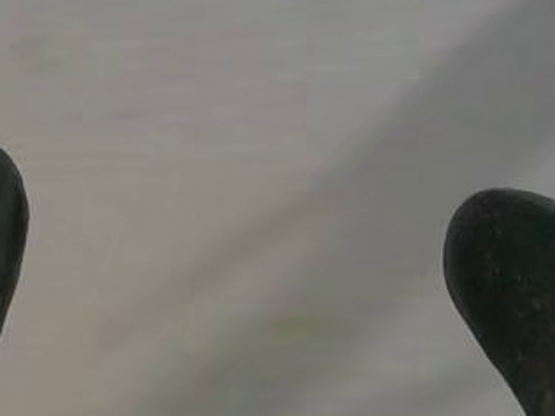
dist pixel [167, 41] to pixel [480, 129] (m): 0.099
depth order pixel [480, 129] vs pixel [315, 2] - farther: pixel [480, 129]
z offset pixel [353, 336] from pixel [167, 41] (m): 0.083
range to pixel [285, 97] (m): 0.206
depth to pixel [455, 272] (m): 0.107
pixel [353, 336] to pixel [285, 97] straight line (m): 0.106
